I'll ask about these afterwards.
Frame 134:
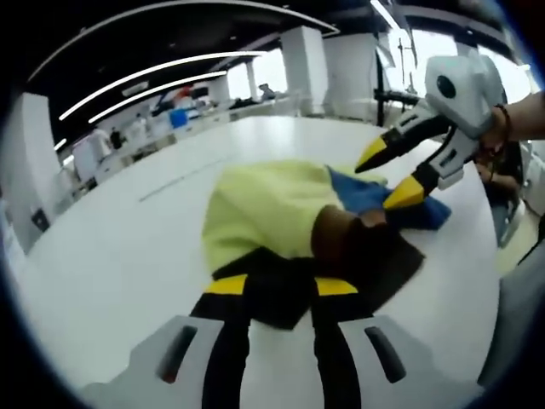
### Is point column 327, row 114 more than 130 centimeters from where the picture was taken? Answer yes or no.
Yes

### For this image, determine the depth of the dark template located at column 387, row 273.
The picture puts the dark template located at column 387, row 273 at a depth of 12.5 centimeters.

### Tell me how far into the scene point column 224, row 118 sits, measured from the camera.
Along the camera's viewing axis, point column 224, row 118 is 219.3 centimeters out.

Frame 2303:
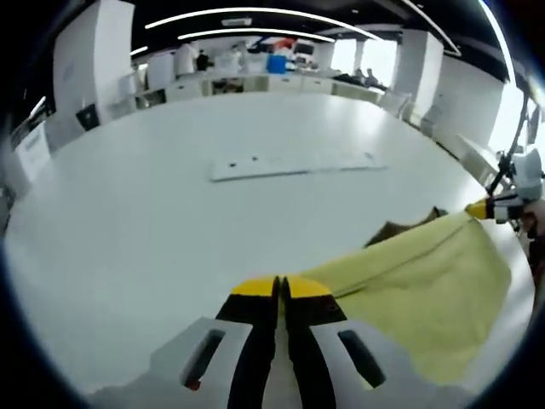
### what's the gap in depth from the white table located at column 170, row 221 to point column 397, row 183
The depth of point column 397, row 183 exceeds that of the white table located at column 170, row 221 by 7.6 centimeters.

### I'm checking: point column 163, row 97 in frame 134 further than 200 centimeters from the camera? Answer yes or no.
Yes

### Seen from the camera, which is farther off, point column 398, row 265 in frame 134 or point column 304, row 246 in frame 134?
Of point column 398, row 265 in frame 134 and point column 304, row 246 in frame 134, the more remote from the camera is point column 398, row 265 in frame 134.

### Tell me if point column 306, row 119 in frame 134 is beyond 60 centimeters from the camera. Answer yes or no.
Yes

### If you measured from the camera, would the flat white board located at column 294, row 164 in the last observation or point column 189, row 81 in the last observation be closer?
The flat white board located at column 294, row 164 in the last observation and point column 189, row 81 in the last observation differ in depth, and the closer of them is the flat white board located at column 294, row 164 in the last observation.

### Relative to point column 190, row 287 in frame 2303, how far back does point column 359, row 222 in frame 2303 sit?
Subtracting the depth of point column 190, row 287 in frame 2303 from that of point column 359, row 222 in frame 2303 gives 5.9 centimeters.

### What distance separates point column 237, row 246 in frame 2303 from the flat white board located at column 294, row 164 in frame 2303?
The 3D distance between point column 237, row 246 in frame 2303 and the flat white board located at column 294, row 164 in frame 2303 comes to 14.2 centimeters.

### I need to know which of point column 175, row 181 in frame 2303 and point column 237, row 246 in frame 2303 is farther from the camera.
Of the pair point column 175, row 181 in frame 2303 and point column 237, row 246 in frame 2303, the one farther out is point column 175, row 181 in frame 2303.

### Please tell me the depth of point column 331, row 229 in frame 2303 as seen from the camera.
From the lens, point column 331, row 229 in frame 2303 is about 16.7 centimeters away.

